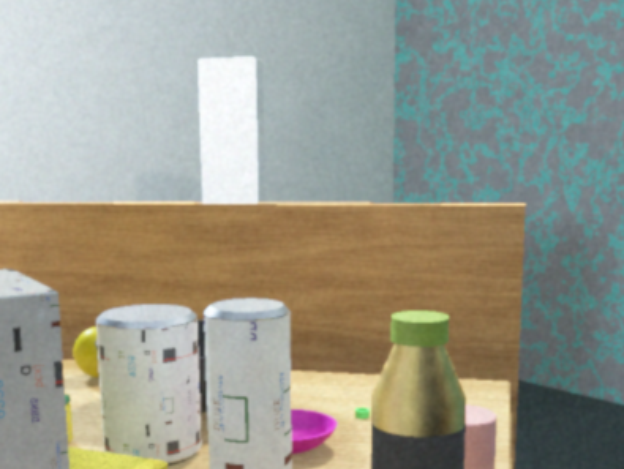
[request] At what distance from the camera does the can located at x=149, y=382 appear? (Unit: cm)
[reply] 61.9 cm.
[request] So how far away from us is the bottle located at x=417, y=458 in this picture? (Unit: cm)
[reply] 44.5 cm.
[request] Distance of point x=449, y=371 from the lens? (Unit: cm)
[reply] 45.4 cm.
